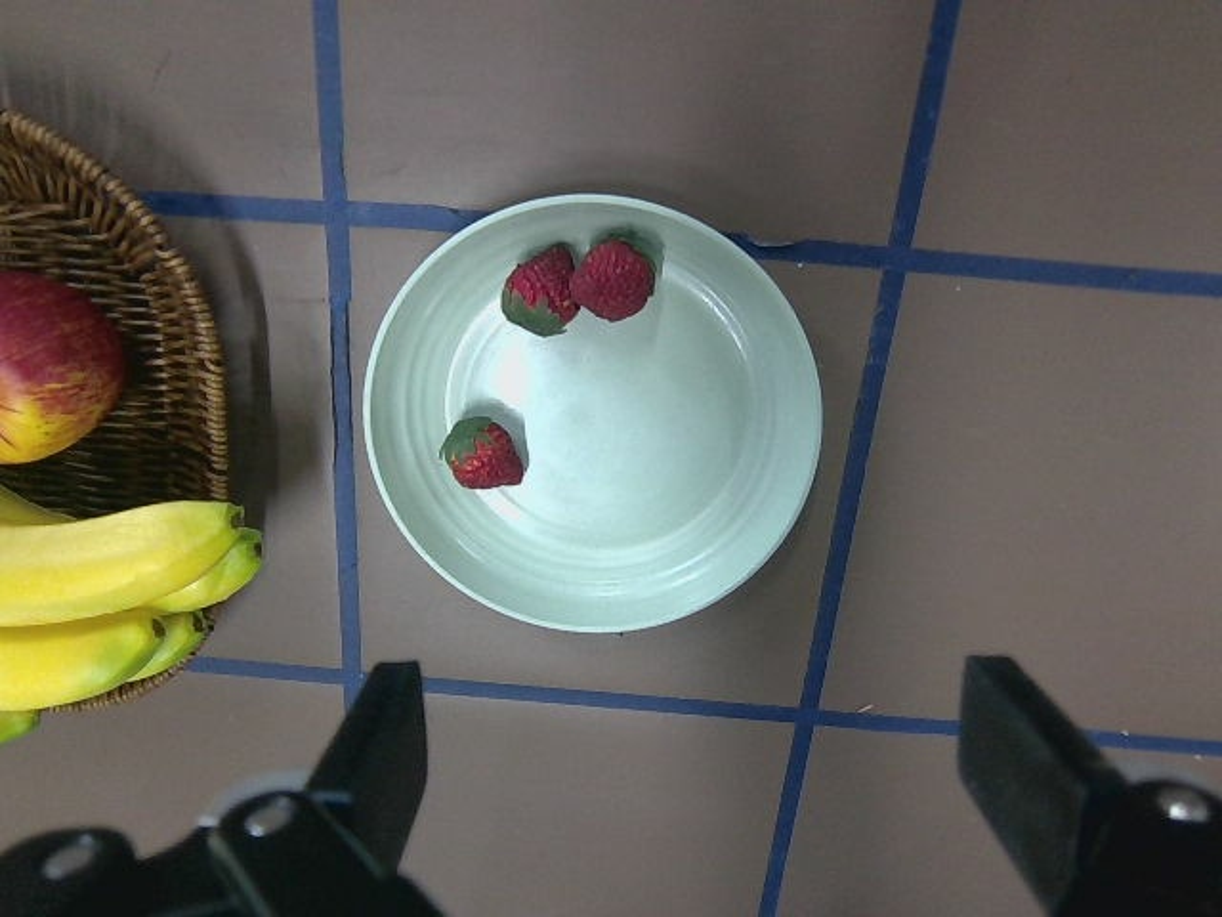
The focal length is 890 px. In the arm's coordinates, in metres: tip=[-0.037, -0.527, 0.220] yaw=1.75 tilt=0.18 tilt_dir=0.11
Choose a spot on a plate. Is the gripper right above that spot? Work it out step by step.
Plate: pixel (663, 425)
Going straight down, the gripper lands at: (672, 332)
Gap right in the picture: about -0.004 m
Gap up in the picture: about -0.043 m
Picture right, in the arm's axes = (cos(yaw), sin(yaw)) = (cos(1.75), sin(1.75)) = (-0.178, 0.984)
Picture up, in the arm's axes = (-sin(yaw), cos(yaw)) = (-0.984, -0.178)
Move = gap right * picture right + gap up * picture up = -0.004 * (-0.178, 0.984) + (-0.043) * (-0.984, -0.178) = (0.043, 0.004) m
New position = tip + move = (-0.037, -0.527) + (0.043, 0.004) = (0.006, -0.523) m
Distance to move = sqrt(0.043^2 + 0.004^2) = 0.043 m
Lined up (within 0.02 m)? 0.043 >= 0.02, so no
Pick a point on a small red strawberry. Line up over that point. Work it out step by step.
Small red strawberry: pixel (478, 449)
Going straight down, the gripper lands at: (672, 332)
Gap right in the picture: about -0.083 m
Gap up in the picture: about -0.045 m
Picture right, in the arm's axes = (cos(yaw), sin(yaw)) = (cos(1.75), sin(1.75)) = (-0.178, 0.984)
Picture up, in the arm's axes = (-sin(yaw), cos(yaw)) = (-0.984, -0.178)
Move = gap right * picture right + gap up * picture up = -0.083 * (-0.178, 0.984) + (-0.045) * (-0.984, -0.178) = (0.059, -0.074) m
New position = tip + move = (-0.037, -0.527) + (0.059, -0.074) = (0.022, -0.601) m
Distance to move = sqrt(0.059^2 + (-0.074)^2) = 0.095 m
Lined up to begin with (within 0.02 m)? 0.095 >= 0.02, so no
